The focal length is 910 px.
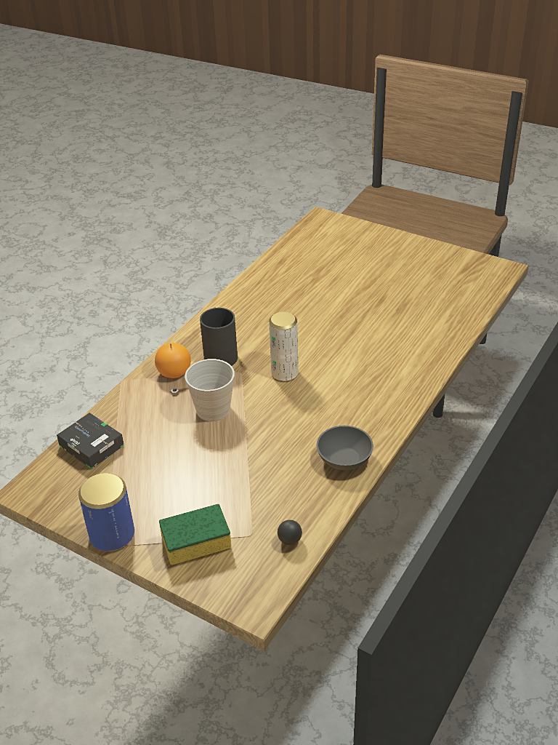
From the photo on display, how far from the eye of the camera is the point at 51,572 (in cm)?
224.1

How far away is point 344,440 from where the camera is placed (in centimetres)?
162.5

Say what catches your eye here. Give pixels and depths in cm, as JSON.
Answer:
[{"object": "mug", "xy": [219, 335], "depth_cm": 175.1}, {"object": "bowl", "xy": [344, 447], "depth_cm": 162.3}]

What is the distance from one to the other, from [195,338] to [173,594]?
63.5 cm

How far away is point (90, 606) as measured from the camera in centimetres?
216.1

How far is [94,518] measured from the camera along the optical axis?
55.48 inches

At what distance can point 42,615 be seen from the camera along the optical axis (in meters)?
2.145

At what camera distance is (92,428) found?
164.1 centimetres

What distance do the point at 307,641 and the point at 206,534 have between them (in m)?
0.752

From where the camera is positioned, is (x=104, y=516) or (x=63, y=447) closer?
(x=104, y=516)

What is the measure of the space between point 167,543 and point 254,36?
3.620 meters

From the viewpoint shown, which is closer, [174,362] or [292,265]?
[174,362]

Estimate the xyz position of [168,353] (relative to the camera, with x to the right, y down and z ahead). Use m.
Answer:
(-0.211, -0.035, 1.746)

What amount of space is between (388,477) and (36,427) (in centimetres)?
102.1

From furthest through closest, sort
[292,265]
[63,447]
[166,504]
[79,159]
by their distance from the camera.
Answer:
[79,159] → [292,265] → [63,447] → [166,504]

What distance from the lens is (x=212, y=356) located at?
178.9 centimetres

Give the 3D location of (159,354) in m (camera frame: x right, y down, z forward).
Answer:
(-0.230, -0.034, 1.754)

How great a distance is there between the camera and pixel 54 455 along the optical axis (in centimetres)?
163.5
